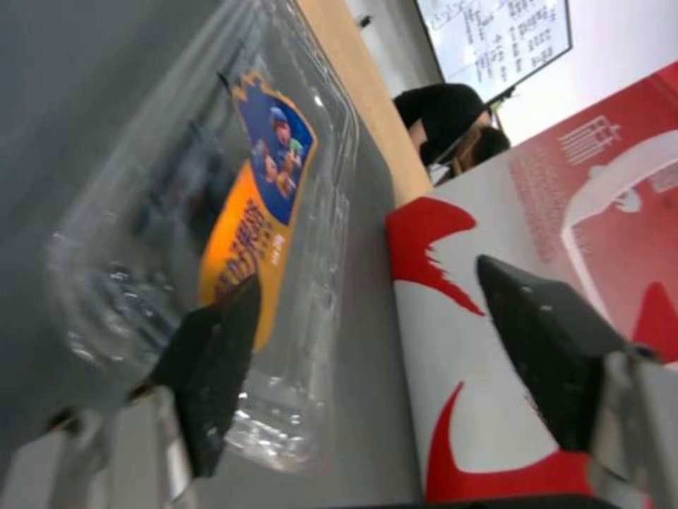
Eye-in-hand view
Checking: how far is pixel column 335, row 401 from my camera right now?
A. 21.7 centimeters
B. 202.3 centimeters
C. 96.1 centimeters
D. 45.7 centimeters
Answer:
A
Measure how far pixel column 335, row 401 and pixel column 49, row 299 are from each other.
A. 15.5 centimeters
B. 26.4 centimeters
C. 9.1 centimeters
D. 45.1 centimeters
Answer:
A
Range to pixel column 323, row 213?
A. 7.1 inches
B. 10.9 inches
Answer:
B
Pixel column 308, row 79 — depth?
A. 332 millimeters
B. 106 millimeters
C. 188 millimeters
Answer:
A
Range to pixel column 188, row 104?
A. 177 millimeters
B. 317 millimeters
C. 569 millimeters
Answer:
A
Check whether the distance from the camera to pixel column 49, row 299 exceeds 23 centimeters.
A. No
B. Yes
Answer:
A
